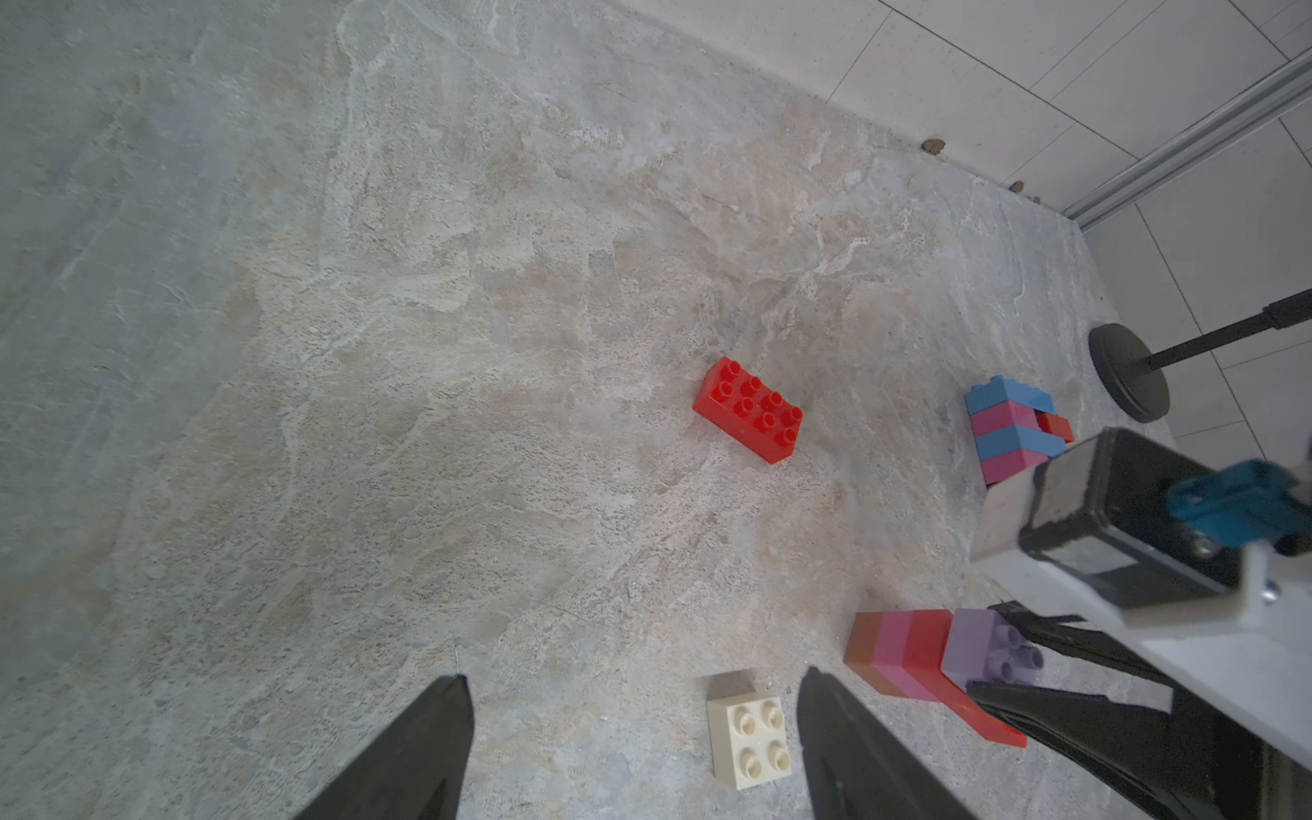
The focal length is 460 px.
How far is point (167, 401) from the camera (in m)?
0.177
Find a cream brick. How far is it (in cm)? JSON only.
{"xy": [749, 732], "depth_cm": 21.1}
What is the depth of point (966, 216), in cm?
49.0
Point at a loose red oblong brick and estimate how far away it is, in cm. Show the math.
Pixel: (749, 411)
Opposite edges: (704, 378), (796, 444)
Span in pixels = √((796 - 704)² + (444 - 378)²) = 113 px
Actual span ≈ 6.4 cm
Depth = focal length · actual span / span in pixels = 460 · 6.4 / 113 = 26.1 cm
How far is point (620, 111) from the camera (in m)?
0.332
